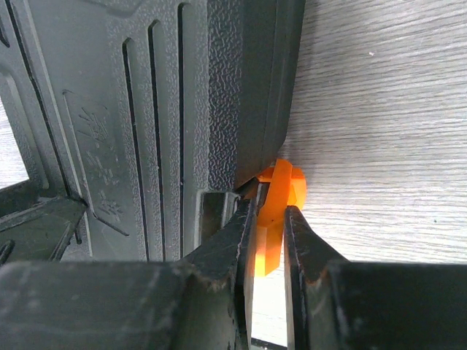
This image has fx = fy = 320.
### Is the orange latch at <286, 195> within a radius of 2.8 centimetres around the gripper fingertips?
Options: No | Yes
Yes

